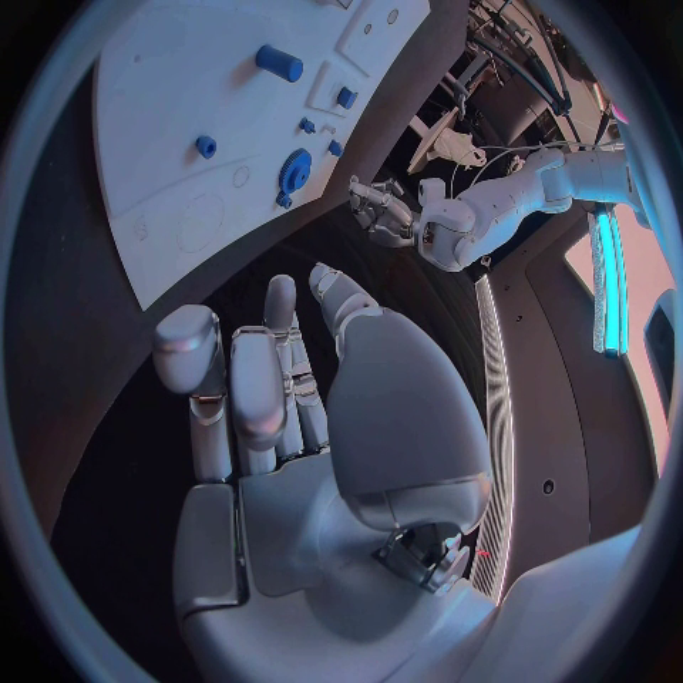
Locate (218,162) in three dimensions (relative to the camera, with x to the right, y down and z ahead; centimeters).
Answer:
(-10.4, -12.7, 12.4)

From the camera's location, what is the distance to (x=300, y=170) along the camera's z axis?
0.760 feet

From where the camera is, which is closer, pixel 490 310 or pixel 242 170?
pixel 242 170

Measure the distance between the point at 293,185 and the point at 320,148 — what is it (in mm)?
82

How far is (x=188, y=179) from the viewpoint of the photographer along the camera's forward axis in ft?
0.39

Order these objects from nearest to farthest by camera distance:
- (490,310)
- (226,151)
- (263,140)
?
1. (226,151)
2. (263,140)
3. (490,310)

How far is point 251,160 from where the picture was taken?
0.544 ft

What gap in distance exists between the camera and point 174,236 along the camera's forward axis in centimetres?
14.1

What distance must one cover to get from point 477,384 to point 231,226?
1734 millimetres

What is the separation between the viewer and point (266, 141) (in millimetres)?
161

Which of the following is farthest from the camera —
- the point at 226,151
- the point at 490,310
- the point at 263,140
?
the point at 490,310

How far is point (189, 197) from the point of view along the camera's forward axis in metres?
0.13

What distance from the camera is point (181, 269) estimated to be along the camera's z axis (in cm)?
17.8

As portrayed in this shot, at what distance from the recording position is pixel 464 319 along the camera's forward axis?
158.2 cm

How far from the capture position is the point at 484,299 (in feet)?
6.52

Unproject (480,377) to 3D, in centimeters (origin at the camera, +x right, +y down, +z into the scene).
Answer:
(123.9, 25.1, 136.7)

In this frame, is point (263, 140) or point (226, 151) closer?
point (226, 151)

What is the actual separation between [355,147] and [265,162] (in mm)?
272

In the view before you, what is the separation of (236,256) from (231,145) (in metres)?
0.19

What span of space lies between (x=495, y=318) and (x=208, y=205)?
2439 mm

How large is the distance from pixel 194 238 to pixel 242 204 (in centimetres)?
7.3

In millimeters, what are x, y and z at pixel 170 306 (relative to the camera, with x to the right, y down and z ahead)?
(-225, -38, 201)
